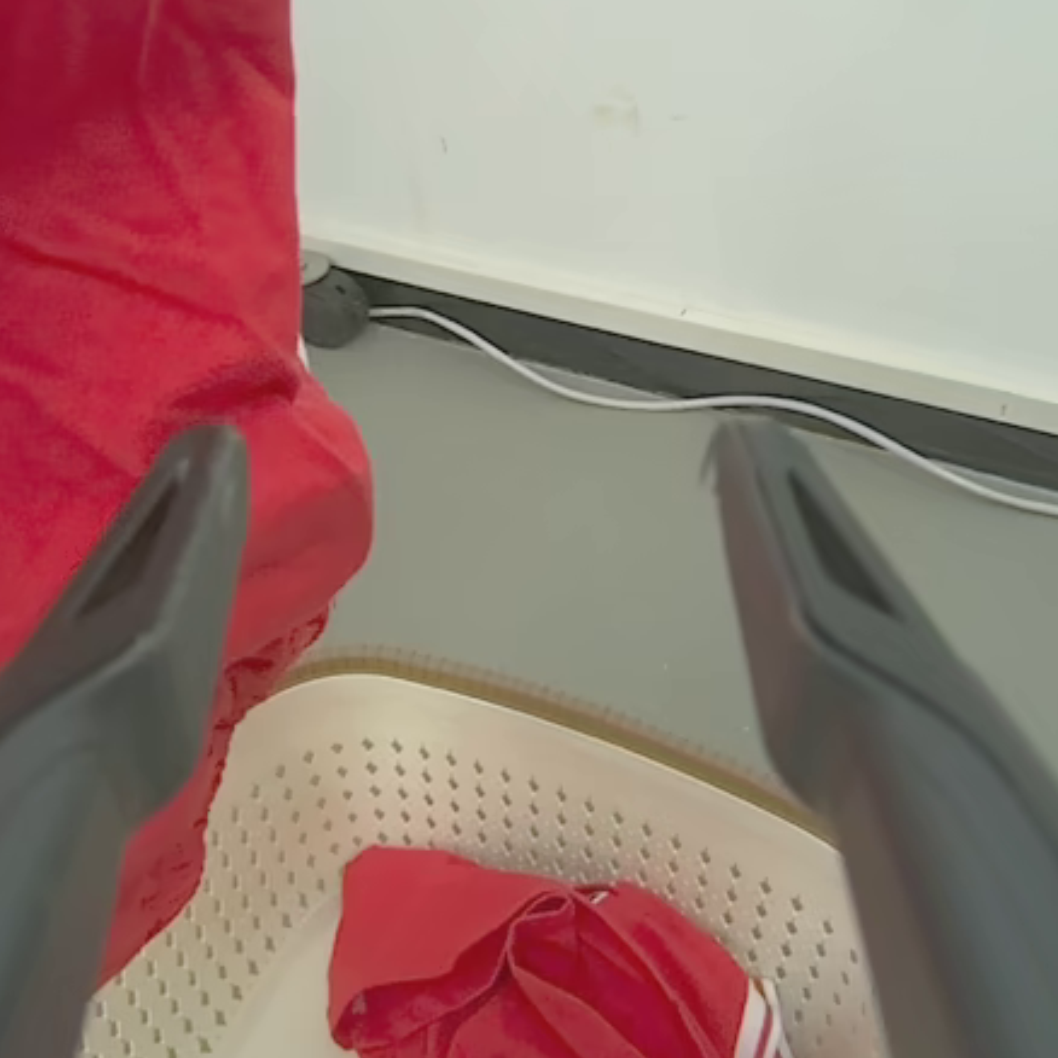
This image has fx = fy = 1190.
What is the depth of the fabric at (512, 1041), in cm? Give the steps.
Physical size: about 16.4 cm
Opposite edges: (336, 1041), (781, 1041)
Apparent size = 781 - 336 = 445 px
Depth = focal length * physical size / apparent size = 1190 * 16.4 / 445 = 43.9 cm
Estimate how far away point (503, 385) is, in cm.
78.2
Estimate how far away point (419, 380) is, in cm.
79.4
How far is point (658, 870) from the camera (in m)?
0.445
